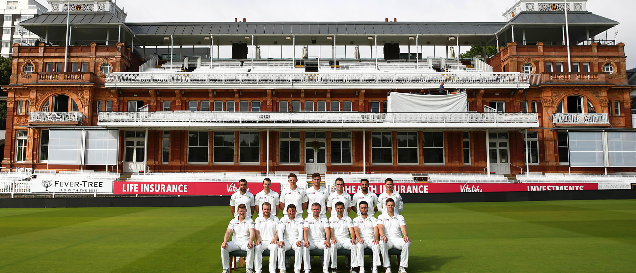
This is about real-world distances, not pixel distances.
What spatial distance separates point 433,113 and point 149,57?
875 inches

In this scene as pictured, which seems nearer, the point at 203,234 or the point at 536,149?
the point at 203,234

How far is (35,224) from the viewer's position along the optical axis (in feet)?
41.0

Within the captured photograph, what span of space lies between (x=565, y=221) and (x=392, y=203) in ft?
26.2

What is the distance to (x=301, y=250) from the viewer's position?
6777 mm

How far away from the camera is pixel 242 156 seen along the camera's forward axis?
89.4 feet

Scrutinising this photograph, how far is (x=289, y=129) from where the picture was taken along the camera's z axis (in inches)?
1030

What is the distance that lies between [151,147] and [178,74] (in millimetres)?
5070

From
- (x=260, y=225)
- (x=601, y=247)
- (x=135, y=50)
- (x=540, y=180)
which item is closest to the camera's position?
(x=260, y=225)

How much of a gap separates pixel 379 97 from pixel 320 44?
7358mm

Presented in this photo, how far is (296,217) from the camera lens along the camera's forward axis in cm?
727

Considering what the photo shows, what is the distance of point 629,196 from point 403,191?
10.0 metres

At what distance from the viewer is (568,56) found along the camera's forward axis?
28.0m

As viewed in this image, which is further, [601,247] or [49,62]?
[49,62]

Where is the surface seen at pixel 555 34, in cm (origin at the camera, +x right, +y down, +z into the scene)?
(1756, -757, 3114)

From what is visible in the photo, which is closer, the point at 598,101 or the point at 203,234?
the point at 203,234

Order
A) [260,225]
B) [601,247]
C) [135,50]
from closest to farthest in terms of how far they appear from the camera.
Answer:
[260,225], [601,247], [135,50]

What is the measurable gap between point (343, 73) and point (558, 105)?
14274mm

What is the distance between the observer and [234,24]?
3183 centimetres

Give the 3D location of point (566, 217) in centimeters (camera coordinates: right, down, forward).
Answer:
(769, 250, 1303)

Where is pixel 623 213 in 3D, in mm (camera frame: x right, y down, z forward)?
(9937, 2512, 13688)

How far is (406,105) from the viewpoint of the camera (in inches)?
997

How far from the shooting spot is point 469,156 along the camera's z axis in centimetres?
2716
